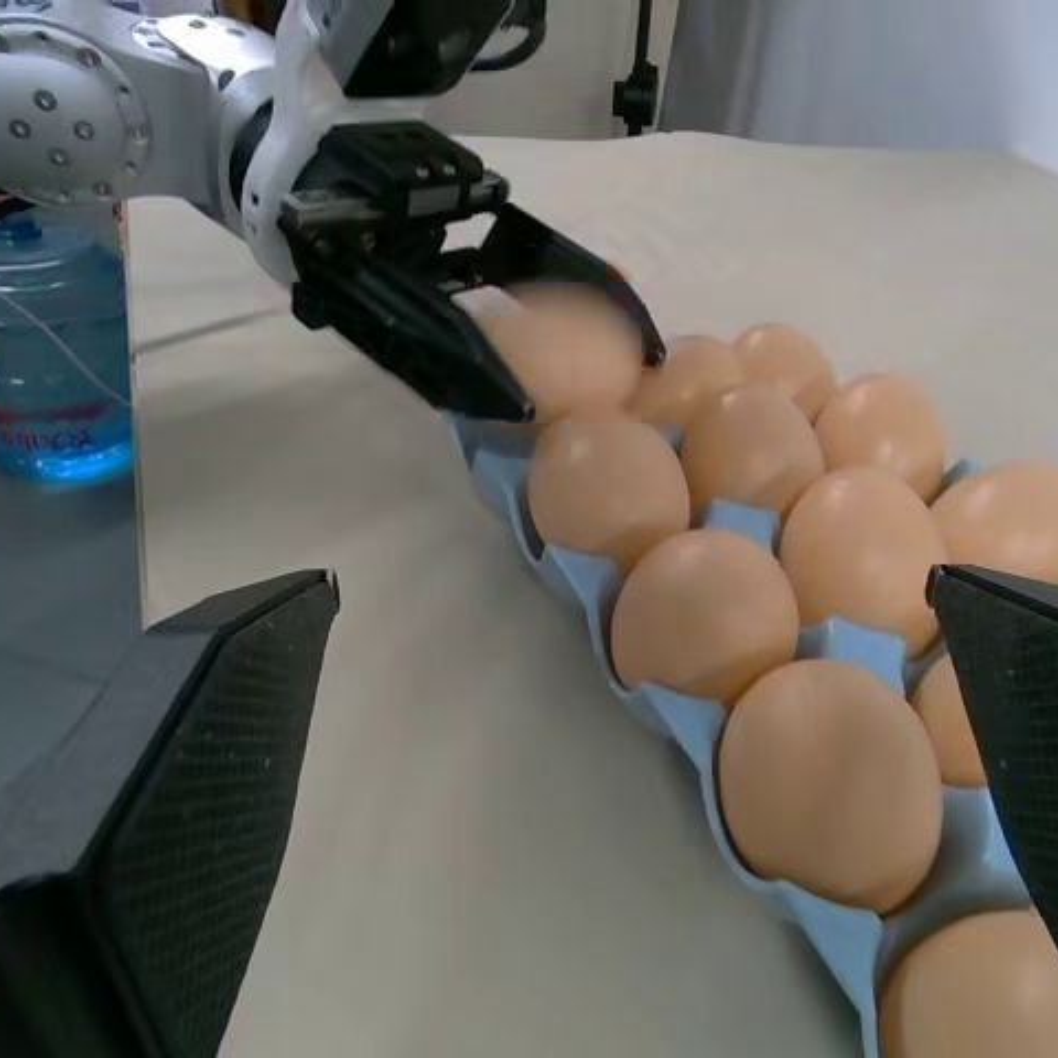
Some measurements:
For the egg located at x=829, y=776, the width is 0.045 meters.
